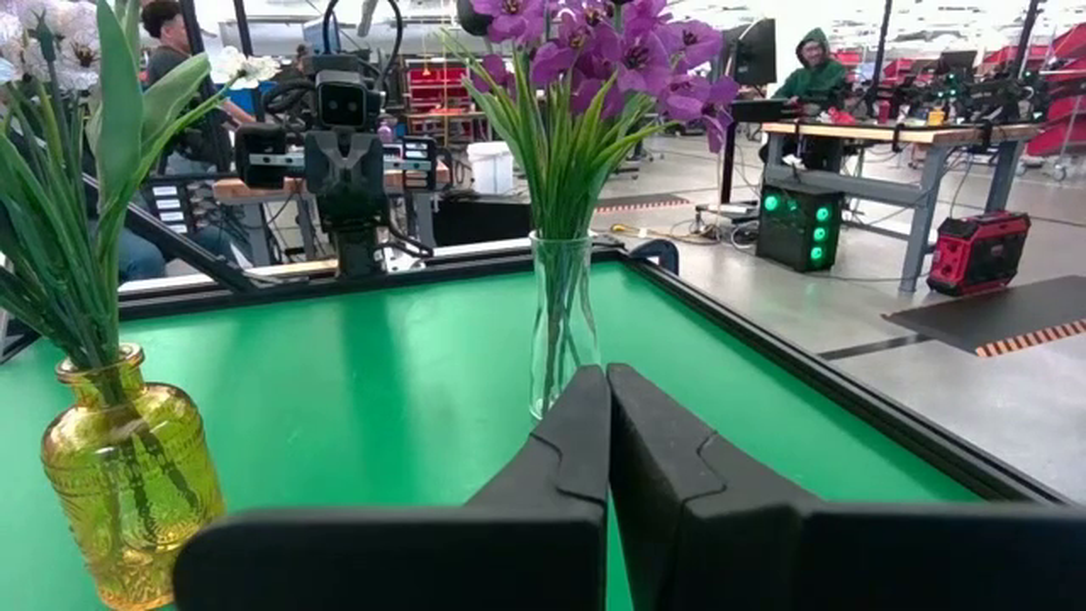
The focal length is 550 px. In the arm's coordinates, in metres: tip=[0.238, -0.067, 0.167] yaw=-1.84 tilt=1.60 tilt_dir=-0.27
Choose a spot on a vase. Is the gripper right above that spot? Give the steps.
Vase: at (129, 469)
Where the gripper would land: below the picture
Gap right in the picture ~ -0.204 m
Gap up in the picture ~ 0.116 m
Picture right, in the arm's axes = (cos(yaw), sin(yaw)) = (cos(-1.84), sin(-1.84)) = (-0.266, -0.964)
Picture up, in the arm's axes = (-sin(yaw), cos(yaw)) = (0.964, -0.266)
Move = gap right * picture right + gap up * picture up = -0.204 * (-0.266, -0.964) + 0.116 * (0.964, -0.266) = (0.166, 0.166) m
New position = tip + move = (0.238, -0.067) + (0.166, 0.166) = (0.404, 0.099) m
Length of the move = sqrt(0.166**2 + 0.166**2) = 0.235 m
Lined up (within 0.02 m)? 0.235 >= 0.02, so no
